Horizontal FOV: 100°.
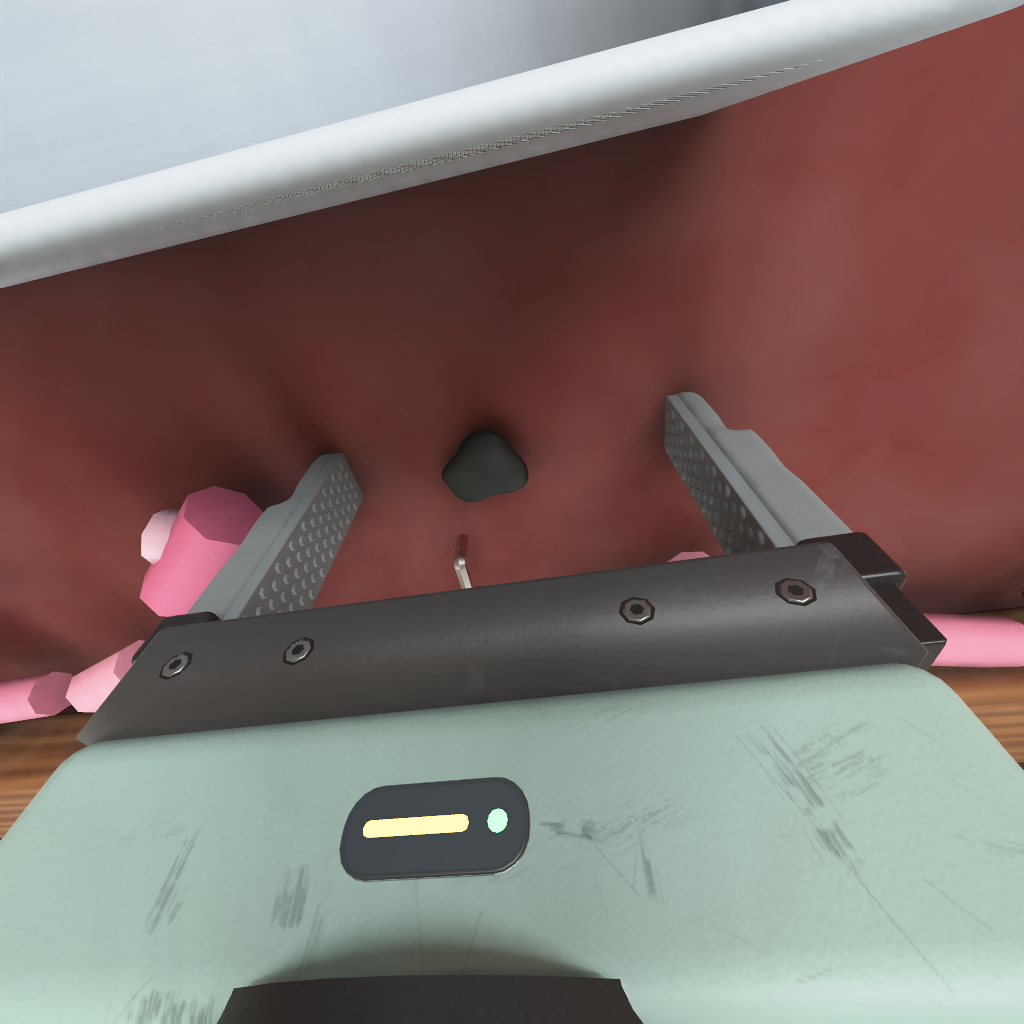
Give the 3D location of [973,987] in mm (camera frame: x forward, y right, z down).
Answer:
(29, 32, 33)

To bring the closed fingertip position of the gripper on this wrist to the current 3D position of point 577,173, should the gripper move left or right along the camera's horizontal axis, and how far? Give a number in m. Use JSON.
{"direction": "right", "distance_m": 0.019}

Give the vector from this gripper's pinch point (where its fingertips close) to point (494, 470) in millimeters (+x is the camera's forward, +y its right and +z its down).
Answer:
(-6, -3, 8)

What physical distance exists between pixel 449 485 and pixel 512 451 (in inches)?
1.05

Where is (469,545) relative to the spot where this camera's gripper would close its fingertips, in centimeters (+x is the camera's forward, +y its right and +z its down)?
(2.8, -1.5, 3.6)

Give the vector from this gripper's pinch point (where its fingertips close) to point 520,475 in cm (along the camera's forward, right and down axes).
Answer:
(-0.6, 0.6, 1.0)

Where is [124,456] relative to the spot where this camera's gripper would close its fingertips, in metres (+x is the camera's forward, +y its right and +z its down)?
(0.002, -0.135, 0.002)

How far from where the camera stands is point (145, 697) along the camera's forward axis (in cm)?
6.3

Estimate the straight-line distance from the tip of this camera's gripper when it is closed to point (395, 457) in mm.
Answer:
38

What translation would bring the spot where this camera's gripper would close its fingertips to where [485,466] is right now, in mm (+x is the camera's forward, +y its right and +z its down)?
(-7, -6, 7)

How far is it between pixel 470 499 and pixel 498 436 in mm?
27

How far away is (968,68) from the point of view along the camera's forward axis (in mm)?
94

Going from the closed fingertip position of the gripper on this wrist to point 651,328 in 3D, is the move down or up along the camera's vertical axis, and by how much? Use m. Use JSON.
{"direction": "up", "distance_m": 0.032}

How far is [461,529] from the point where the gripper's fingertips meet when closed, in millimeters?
41

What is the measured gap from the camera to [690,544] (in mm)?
179

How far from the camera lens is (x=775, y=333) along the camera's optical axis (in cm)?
12.7

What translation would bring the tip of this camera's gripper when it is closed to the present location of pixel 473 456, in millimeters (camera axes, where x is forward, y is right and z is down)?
(-8, -10, 3)

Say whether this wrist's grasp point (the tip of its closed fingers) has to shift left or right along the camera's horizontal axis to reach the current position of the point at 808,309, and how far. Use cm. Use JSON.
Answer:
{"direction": "right", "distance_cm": 8.8}

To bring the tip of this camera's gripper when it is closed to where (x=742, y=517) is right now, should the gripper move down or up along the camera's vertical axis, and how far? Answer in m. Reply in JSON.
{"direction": "down", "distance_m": 0.023}

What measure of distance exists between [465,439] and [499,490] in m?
0.021
